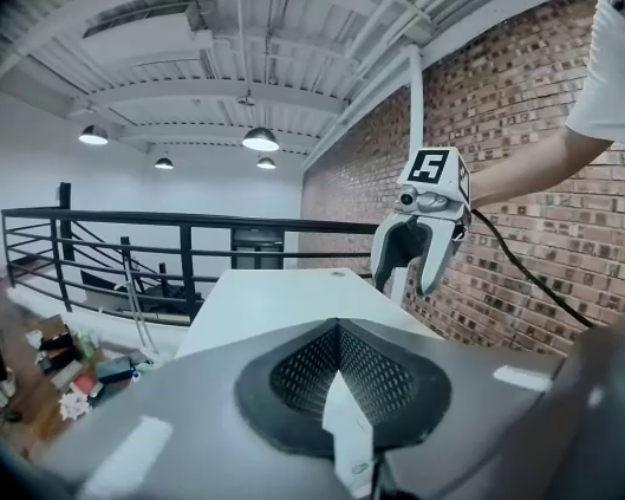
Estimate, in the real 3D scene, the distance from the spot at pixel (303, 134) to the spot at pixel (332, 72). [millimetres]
2541 millimetres

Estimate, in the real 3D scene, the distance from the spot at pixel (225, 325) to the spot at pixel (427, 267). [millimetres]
461 millimetres

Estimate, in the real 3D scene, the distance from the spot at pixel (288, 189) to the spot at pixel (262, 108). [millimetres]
3141 millimetres

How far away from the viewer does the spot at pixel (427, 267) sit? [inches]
7 inches

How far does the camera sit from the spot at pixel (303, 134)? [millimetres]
4201 millimetres

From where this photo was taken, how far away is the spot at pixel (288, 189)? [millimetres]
6021 millimetres

